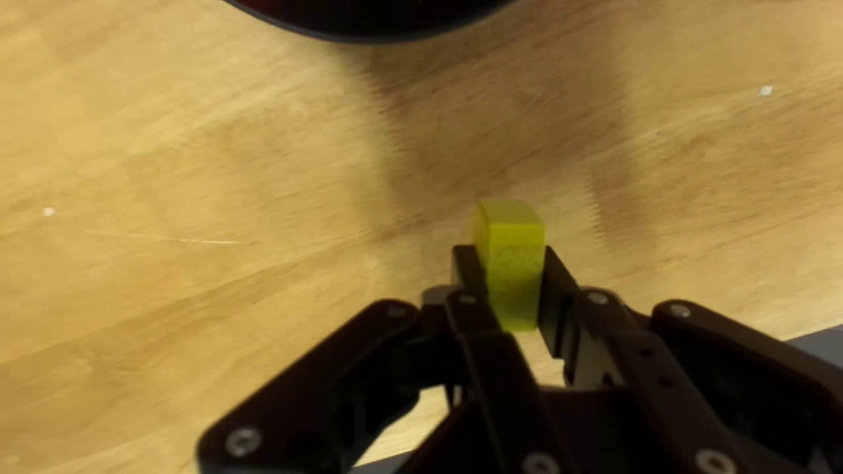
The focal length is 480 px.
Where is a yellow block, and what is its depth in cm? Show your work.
Pixel: (508, 224)
Endpoints: (483, 265), (543, 265)
Apparent size = 543 - 483 = 60 px
Real size ≈ 1.9 cm
Distance from the camera = focal length * real size / apparent size = 480 * 1.9 / 60 = 15.2 cm
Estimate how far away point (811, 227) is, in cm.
25.0
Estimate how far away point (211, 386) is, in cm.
28.5
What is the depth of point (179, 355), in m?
0.276
